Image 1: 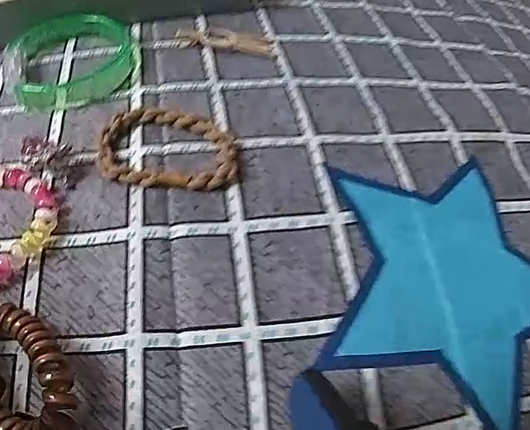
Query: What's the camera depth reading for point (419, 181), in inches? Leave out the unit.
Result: 8.0
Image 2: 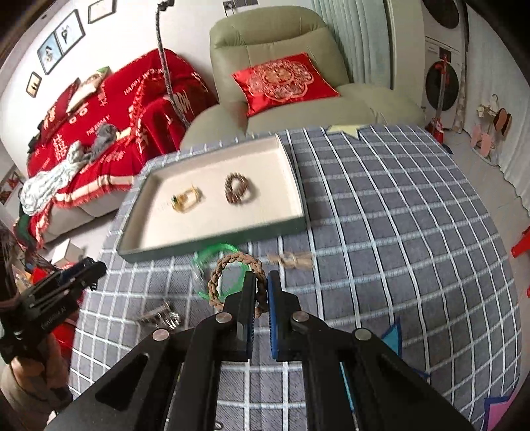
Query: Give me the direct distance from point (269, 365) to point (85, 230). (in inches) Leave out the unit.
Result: 78.1
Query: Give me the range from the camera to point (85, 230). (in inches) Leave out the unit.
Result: 53.2
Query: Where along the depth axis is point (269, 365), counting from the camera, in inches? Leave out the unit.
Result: 6.8
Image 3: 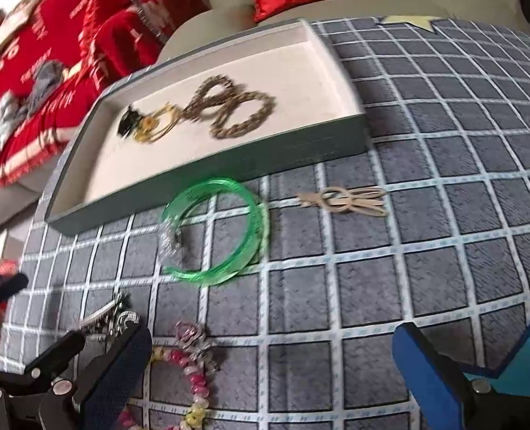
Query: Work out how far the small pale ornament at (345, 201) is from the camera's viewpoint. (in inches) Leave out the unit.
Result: 6.8
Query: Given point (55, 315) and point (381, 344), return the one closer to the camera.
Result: point (381, 344)
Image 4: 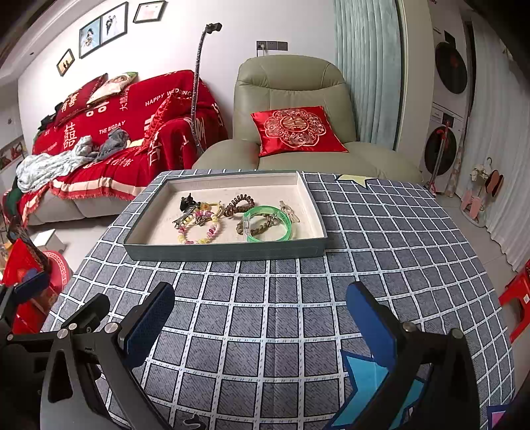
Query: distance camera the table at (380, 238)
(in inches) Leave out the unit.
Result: 11.5
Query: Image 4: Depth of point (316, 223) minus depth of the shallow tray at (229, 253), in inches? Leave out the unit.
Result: 1.7
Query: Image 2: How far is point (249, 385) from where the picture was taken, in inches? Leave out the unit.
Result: 6.4
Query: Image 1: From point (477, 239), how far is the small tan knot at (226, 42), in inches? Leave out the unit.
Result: 6.4
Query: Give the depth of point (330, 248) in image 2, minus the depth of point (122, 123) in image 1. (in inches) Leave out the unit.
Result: 1.6
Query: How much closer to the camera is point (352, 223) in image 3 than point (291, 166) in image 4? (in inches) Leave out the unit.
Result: 23.0
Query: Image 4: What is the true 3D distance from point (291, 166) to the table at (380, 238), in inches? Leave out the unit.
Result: 20.7
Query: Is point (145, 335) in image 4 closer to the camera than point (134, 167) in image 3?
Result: Yes
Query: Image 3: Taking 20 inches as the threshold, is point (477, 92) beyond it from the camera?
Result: No
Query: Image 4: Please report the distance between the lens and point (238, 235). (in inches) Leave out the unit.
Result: 12.1
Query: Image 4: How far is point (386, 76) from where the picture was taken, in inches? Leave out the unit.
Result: 28.7
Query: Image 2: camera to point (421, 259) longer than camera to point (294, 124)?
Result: No
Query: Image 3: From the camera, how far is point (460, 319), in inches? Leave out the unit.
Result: 4.6
